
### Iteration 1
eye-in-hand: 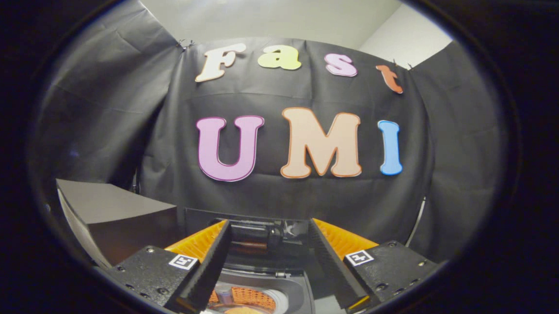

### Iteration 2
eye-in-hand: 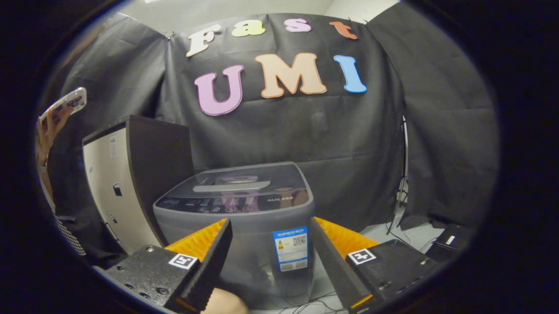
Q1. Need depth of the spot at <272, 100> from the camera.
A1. 29.0 inches

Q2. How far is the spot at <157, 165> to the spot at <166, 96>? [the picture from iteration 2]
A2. 29.8 inches

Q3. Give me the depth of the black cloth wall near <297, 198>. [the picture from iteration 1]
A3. 23.1 inches

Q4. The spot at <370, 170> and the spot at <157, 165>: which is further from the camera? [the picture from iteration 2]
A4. The spot at <370, 170>

